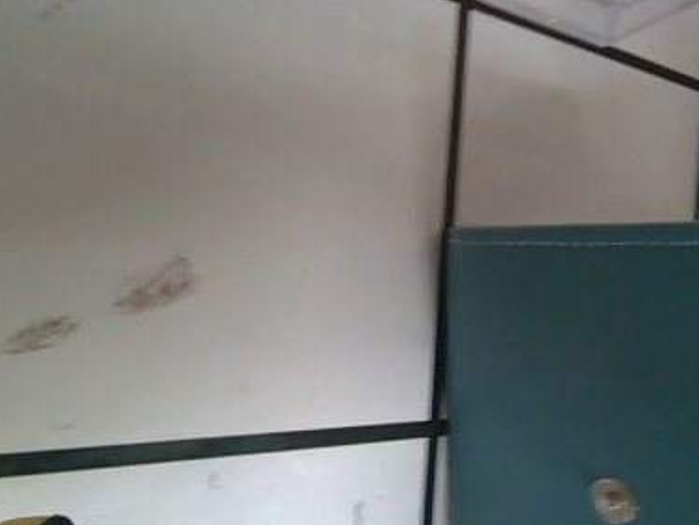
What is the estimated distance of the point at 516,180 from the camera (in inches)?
7.06

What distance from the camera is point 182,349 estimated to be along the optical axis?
13.8 cm

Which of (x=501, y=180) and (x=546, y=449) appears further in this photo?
(x=501, y=180)

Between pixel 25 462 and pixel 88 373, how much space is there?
1.7 centimetres

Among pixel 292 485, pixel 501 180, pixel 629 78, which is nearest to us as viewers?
pixel 292 485

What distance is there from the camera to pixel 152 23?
0.134 metres

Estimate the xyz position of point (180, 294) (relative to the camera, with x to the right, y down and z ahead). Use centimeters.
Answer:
(-3.0, 0.6, 13.7)

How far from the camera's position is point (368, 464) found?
0.159m

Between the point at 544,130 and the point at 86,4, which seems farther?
the point at 544,130

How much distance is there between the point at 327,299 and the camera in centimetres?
15.3

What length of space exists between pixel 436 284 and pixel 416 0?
6.3 cm

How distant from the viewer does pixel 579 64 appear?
0.624 ft

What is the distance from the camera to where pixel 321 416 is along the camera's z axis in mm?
153

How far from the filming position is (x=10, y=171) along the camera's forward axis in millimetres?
123

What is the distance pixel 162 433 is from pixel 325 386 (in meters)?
0.034

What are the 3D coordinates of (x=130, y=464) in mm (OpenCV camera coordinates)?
(-38, 36, 133)

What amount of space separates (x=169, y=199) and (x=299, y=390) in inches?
1.79

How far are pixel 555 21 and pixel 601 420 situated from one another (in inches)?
4.11

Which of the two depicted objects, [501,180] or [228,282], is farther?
[501,180]

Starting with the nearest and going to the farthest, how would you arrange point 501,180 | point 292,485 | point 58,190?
point 58,190
point 292,485
point 501,180

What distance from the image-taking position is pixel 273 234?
0.146 m

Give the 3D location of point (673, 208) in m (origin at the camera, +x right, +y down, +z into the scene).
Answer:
(0.098, -0.016, 0.214)

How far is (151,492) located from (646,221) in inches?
5.97
